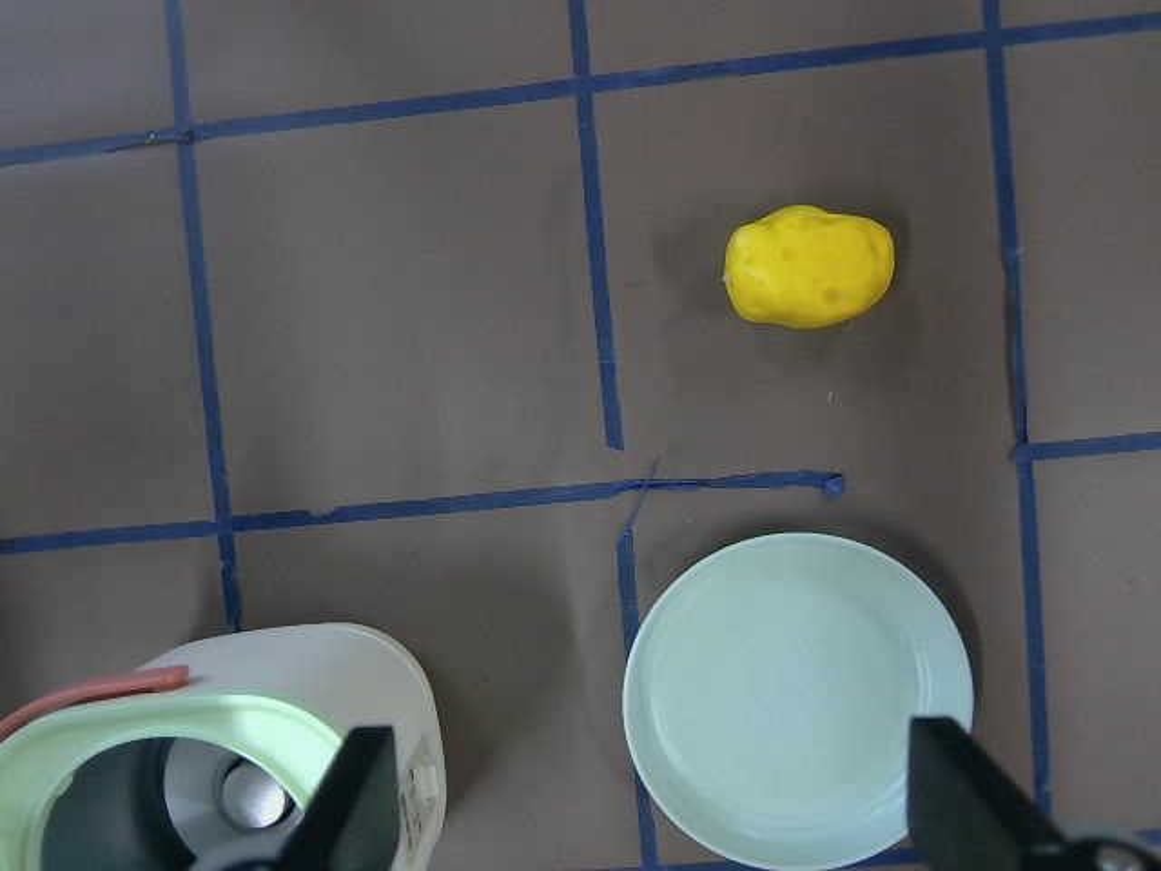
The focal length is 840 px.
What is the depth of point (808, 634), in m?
0.492
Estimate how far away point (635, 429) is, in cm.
49.9
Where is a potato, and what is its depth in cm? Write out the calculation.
Position in the image: (808, 267)
Edge pixels: (724, 267), (895, 267)
Apparent span = 895 - 724 = 171 px
Real span ≈ 9.0 cm
Distance from the camera = focal length * real span / apparent span = 840 * 9.0 / 171 = 44.2 cm
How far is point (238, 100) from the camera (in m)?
0.499
